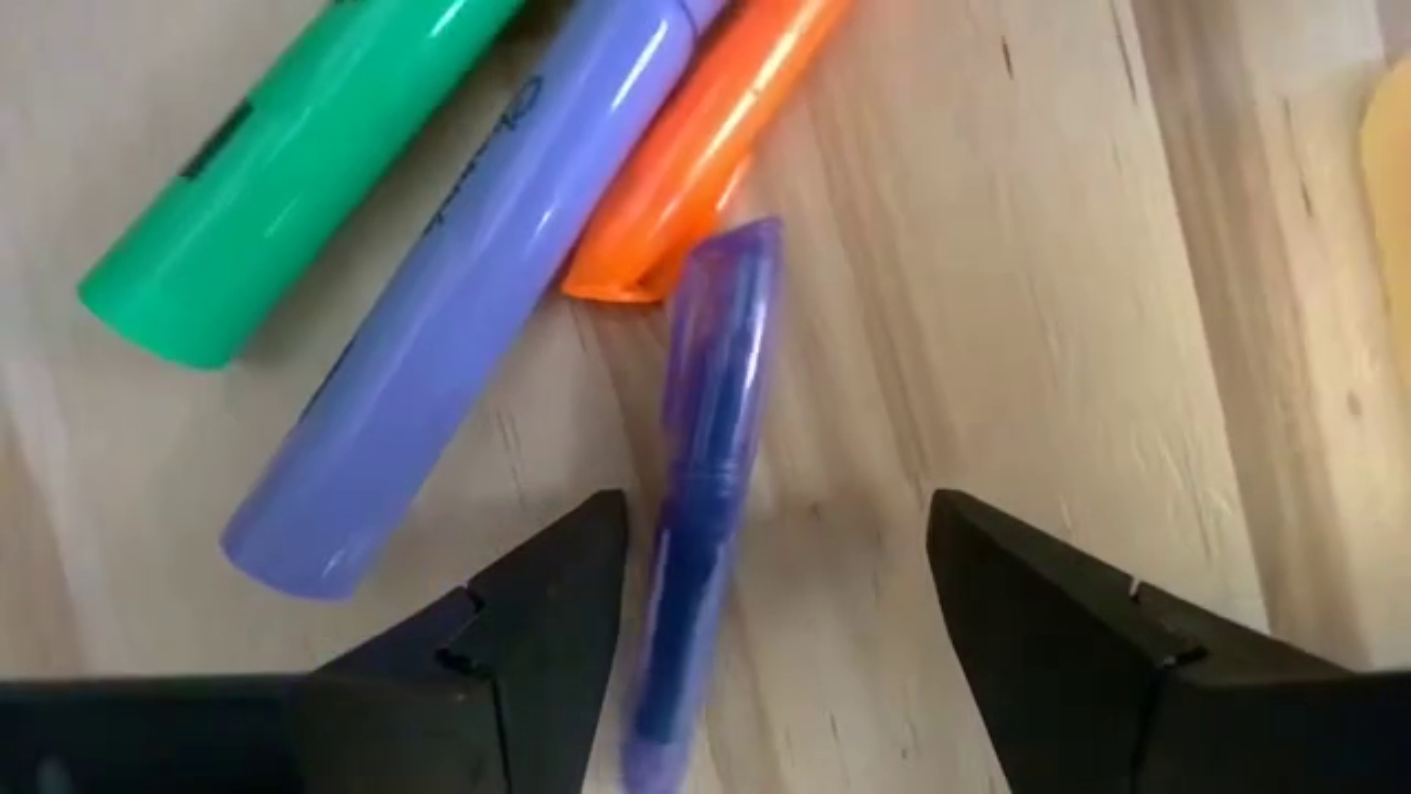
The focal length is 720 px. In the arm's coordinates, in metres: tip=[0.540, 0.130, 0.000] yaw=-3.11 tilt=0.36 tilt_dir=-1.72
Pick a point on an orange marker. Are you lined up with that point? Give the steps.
Orange marker: at (706, 142)
Spot straight below the gripper: (776, 521)
Error right in the image ≈ -0.012 m
Error up in the image ≈ 0.053 m
Image right, in the arm's axes = (cos(yaw), sin(yaw)) = (cos(-3.11), sin(-3.11)) = (-1.000, -0.032)
Image up, in the arm's axes = (-sin(yaw), cos(yaw)) = (0.032, -1.000)
Move = error right * image right + error up * image up = -0.012 * (-1.000, -0.032) + 0.053 * (0.032, -1.000) = (0.014, -0.053) m
New position = tip + move = (0.540, 0.130) + (0.014, -0.053) = (0.554, 0.077) m
Length of the move = sqrt(0.014^2 + (-0.053)^2) = 0.055 m
Lined up (within 0.02 m)? 0.055 >= 0.02, so no
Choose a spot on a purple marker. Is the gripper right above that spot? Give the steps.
Purple marker: at (702, 473)
Spot straight below the gripper: (776, 521)
Error right in the image ≈ -0.013 m
Error up in the image ≈ 0.008 m
Image right, in the arm's axes = (cos(yaw), sin(yaw)) = (cos(-3.11), sin(-3.11)) = (-1.000, -0.032)
Image up, in the arm's axes = (-sin(yaw), cos(yaw)) = (0.032, -1.000)
Move = error right * image right + error up * image up = -0.013 * (-1.000, -0.032) + 0.008 * (0.032, -1.000) = (0.013, -0.008) m
New position = tip + move = (0.540, 0.130) + (0.013, -0.008) = (0.553, 0.122) m
Length of the move = sqrt(0.013^2 + (-0.008)^2) = 0.015 m
Lined up (within 0.02 m)? 0.015 < 0.02, so yes
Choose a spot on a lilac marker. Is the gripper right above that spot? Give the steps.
Lilac marker: at (475, 290)
Spot straight below the gripper: (776, 521)
Error right in the image ≈ -0.040 m
Error up in the image ≈ 0.031 m
Image right, in the arm's axes = (cos(yaw), sin(yaw)) = (cos(-3.11), sin(-3.11)) = (-1.000, -0.032)
Image up, in the arm's axes = (-sin(yaw), cos(yaw)) = (0.032, -1.000)
Move = error right * image right + error up * image up = -0.040 * (-1.000, -0.032) + 0.031 * (0.032, -1.000) = (0.041, -0.030) m
New position = tip + move = (0.540, 0.130) + (0.041, -0.030) = (0.581, 0.100) m
Length of the move = sqrt(0.041^2 + (-0.030)^2) = 0.051 m
Lined up (within 0.02 m)? 0.051 >= 0.02, so no
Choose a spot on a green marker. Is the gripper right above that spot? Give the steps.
Green marker: at (289, 164)
Spot straight below the gripper: (776, 521)
Error right in the image ≈ -0.062 m
Error up in the image ≈ 0.046 m
Image right, in the arm's axes = (cos(yaw), sin(yaw)) = (cos(-3.11), sin(-3.11)) = (-1.000, -0.032)
Image up, in the arm's axes = (-sin(yaw), cos(yaw)) = (0.032, -1.000)
Move = error right * image right + error up * image up = -0.062 * (-1.000, -0.032) + 0.046 * (0.032, -1.000) = (0.063, -0.044) m
New position = tip + move = (0.540, 0.130) + (0.063, -0.044) = (0.603, 0.086) m
Length of the move = sqrt(0.063^2 + (-0.044)^2) = 0.077 m
Lined up (within 0.02 m)? 0.077 >= 0.02, so no
